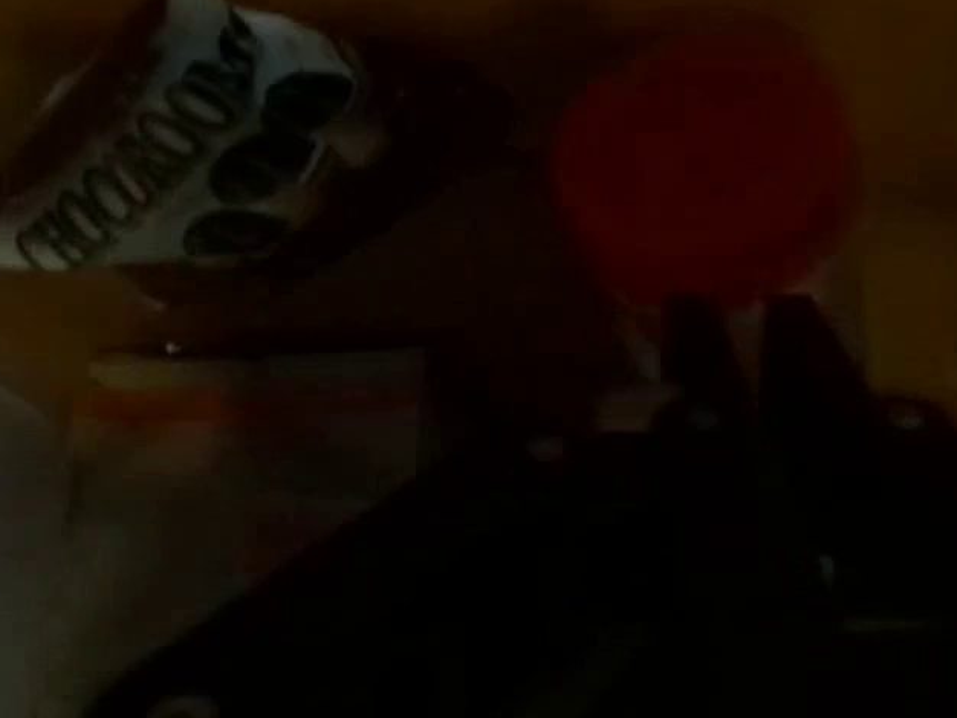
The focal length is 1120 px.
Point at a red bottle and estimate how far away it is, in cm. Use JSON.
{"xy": [705, 142], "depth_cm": 18.3}
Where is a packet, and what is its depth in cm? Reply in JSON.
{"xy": [219, 156], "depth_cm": 19.8}
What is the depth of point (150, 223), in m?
0.206
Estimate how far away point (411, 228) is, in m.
0.267
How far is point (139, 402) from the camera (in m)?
0.293
